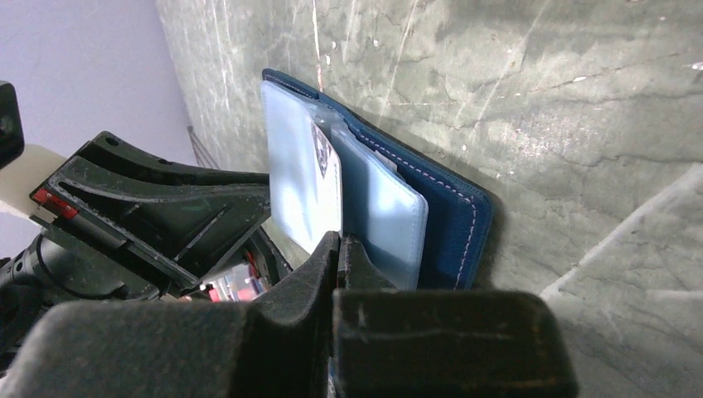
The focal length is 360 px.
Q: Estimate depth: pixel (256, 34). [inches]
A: 8.4 inches.
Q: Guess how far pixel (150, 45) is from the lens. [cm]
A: 54.9 centimetres.
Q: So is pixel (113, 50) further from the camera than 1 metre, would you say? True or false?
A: False.
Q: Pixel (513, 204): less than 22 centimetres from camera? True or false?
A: True.
